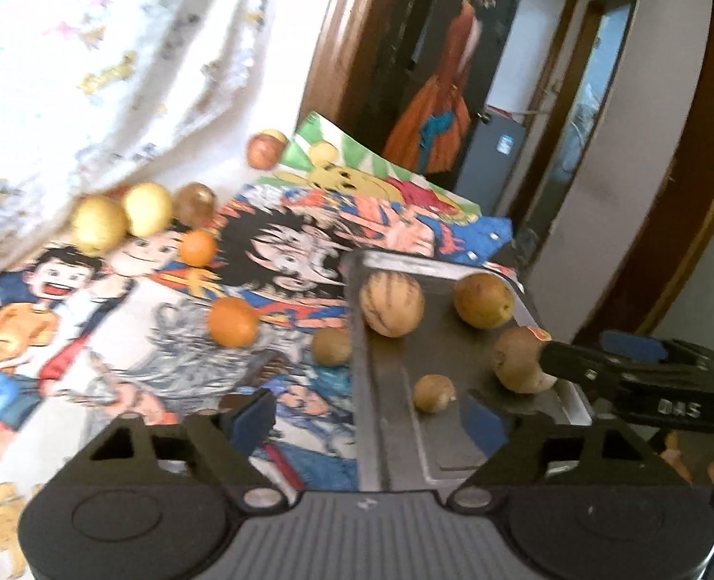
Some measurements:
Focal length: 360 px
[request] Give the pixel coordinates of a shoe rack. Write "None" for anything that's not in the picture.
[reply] None
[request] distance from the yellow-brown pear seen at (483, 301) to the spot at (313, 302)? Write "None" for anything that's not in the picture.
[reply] 14.9 cm
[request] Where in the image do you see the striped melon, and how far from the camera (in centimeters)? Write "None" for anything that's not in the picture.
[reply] (391, 303), 26.7 cm
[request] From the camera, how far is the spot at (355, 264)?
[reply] 36.1 cm
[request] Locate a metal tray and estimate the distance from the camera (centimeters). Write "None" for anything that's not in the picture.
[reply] (394, 373), 25.9 cm
